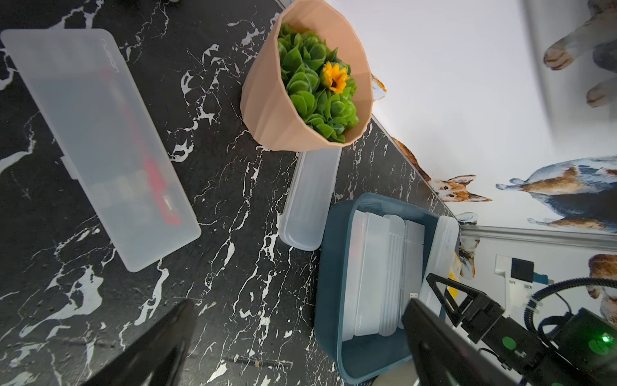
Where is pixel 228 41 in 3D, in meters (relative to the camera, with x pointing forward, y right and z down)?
(0.277, -0.093, -0.176)

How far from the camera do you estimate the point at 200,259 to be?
0.246 m

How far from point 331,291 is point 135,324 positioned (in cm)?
22.3

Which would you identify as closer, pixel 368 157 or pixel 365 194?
pixel 365 194

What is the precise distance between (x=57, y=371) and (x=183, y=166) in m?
0.189

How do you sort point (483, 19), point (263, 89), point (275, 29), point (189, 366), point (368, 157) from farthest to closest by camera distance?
point (368, 157)
point (483, 19)
point (189, 366)
point (263, 89)
point (275, 29)

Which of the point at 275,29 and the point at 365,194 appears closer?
the point at 275,29

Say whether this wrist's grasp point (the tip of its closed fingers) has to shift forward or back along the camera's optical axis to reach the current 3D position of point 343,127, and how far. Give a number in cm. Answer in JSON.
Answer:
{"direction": "forward", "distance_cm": 13.4}

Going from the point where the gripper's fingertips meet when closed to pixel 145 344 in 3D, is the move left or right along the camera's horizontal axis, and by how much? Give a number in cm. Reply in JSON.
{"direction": "left", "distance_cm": 4.9}

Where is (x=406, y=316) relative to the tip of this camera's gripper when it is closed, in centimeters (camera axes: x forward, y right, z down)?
(0.1, 4.7, 0.4)

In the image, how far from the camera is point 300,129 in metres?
0.198

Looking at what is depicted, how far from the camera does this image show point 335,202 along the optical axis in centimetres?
38.3

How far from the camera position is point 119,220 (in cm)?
18.9

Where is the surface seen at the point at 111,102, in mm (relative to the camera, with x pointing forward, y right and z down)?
(190, -167, -71)

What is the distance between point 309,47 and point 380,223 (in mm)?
308

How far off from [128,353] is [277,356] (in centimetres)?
29.1

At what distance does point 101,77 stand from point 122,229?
0.125 meters

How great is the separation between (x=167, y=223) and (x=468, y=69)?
478 mm

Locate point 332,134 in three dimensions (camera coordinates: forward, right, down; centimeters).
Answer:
(21.3, 3.1, -5.0)

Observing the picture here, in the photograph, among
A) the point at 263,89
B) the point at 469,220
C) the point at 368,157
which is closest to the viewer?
the point at 263,89

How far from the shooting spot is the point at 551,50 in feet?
0.964

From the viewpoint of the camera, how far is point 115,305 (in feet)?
0.660

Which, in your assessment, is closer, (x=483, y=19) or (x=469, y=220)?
(x=483, y=19)

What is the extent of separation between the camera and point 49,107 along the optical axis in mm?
169

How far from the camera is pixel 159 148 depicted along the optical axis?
0.692ft

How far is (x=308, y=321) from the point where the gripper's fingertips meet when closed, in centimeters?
28.0

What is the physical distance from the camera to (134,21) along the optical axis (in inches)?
8.60
